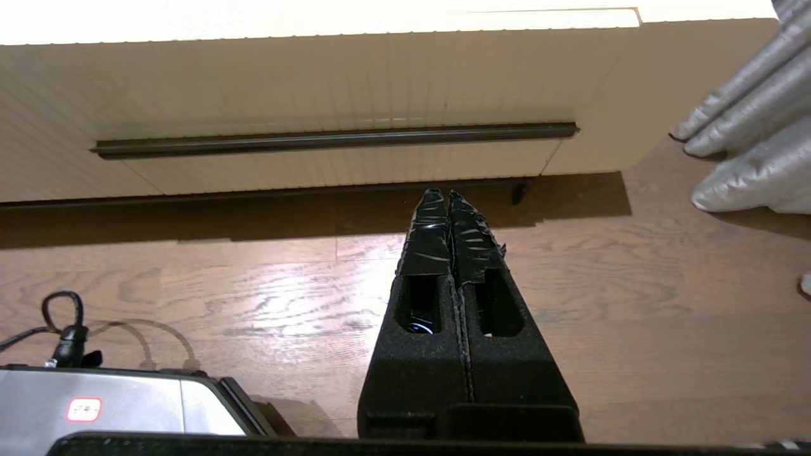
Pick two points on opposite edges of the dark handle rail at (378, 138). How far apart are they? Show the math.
True size ~ 59.2 cm
Edge pixels: (90, 151), (578, 130)
Size in pixels = sqrt((578 - 90)**2 + (151 - 130)**2) = 488 px
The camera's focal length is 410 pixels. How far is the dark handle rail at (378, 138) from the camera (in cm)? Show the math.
Depth = focal length * true size / size in pixels = 410 * 59.2 / 488 = 49.7 cm
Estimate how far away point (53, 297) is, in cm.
70.0
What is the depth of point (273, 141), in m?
0.493
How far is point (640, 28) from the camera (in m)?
0.364
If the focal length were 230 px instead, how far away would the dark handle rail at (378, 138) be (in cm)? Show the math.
Depth = focal length * true size / size in pixels = 230 * 59.2 / 488 = 27.9 cm
